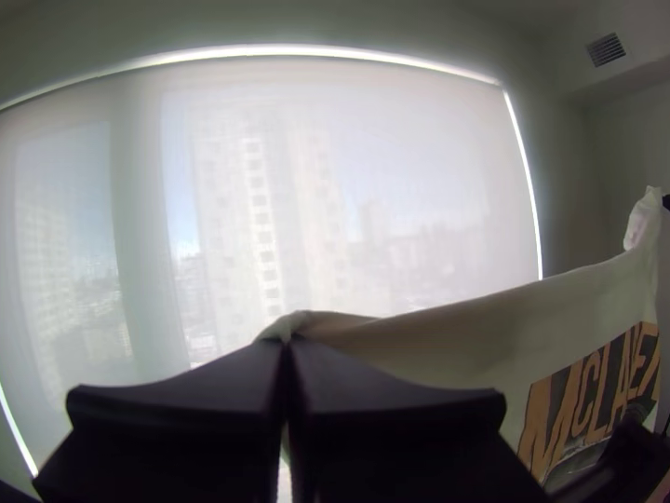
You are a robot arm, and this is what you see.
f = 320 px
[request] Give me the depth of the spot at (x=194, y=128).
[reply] 709 mm
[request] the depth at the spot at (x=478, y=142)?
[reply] 1004 mm
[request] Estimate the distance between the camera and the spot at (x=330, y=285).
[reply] 807 mm
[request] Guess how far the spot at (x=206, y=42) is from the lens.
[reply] 692 mm
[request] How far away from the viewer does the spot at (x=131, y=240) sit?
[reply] 653 mm
